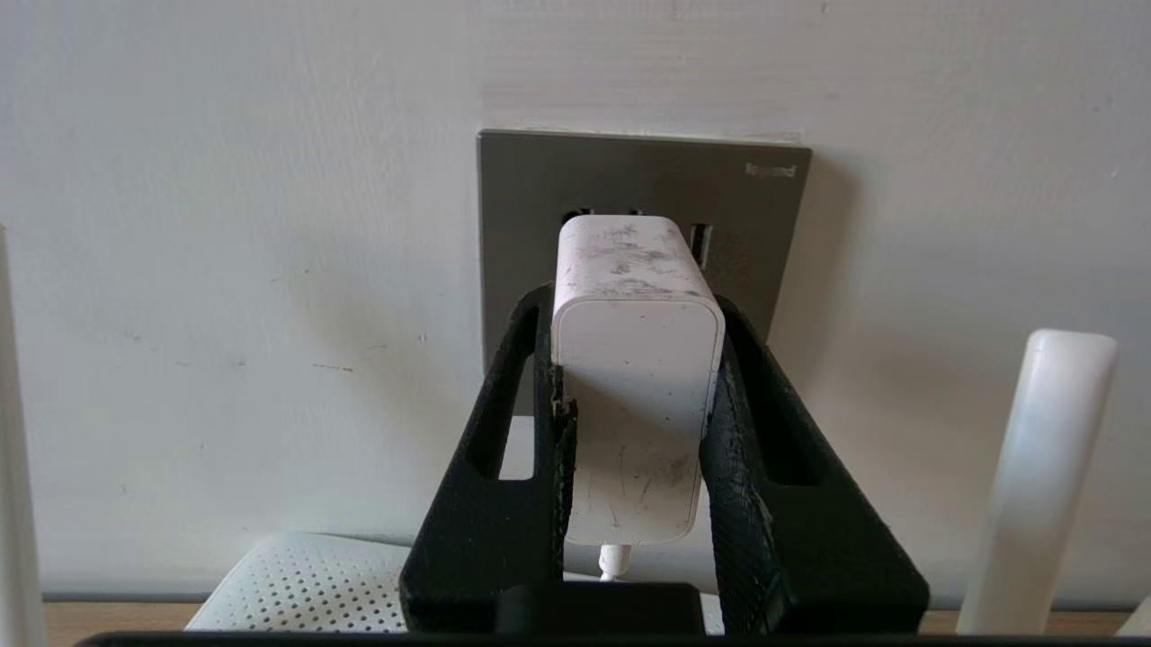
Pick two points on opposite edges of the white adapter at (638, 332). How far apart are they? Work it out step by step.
Actual size: about 7.1 cm
Edge pixels: (638, 216), (638, 545)
Size in pixels = 545 - 216 = 329 px
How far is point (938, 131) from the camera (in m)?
0.163
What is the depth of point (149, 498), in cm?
22.2
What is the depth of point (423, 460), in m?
0.214
